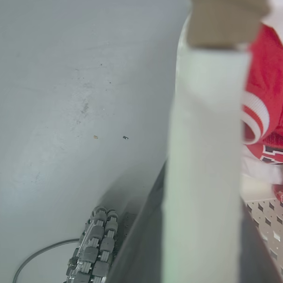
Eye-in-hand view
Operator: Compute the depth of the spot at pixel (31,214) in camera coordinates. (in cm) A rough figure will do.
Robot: 47
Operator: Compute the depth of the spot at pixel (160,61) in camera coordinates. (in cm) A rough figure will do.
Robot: 37
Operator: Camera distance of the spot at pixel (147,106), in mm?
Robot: 388
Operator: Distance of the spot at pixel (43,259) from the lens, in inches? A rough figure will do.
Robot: 20
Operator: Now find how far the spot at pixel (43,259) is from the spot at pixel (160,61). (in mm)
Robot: 439
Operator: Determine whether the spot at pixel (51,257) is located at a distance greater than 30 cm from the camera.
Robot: yes
